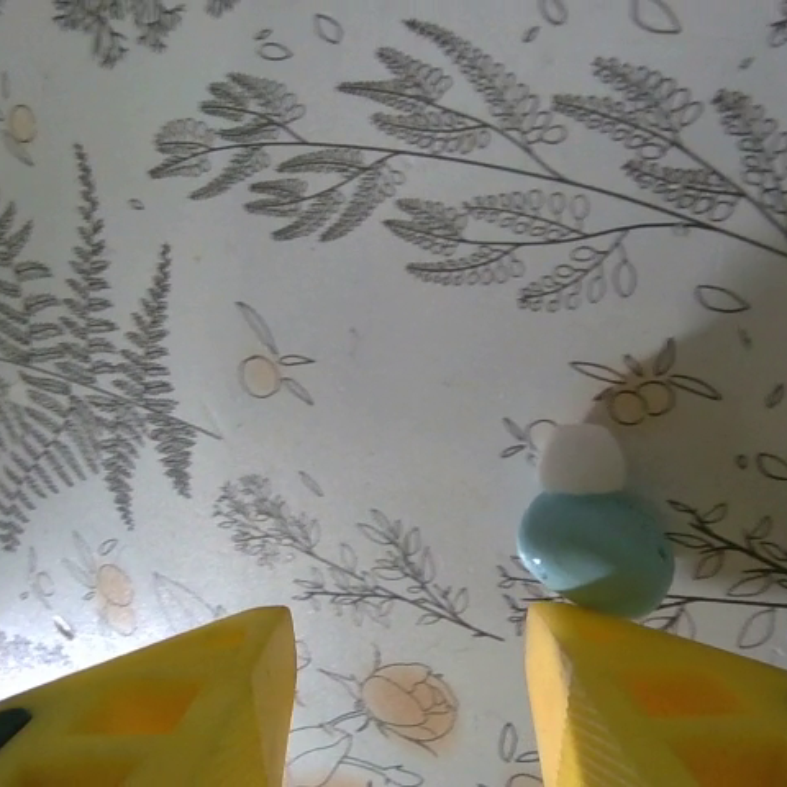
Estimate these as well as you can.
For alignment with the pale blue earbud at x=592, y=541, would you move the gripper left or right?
Right
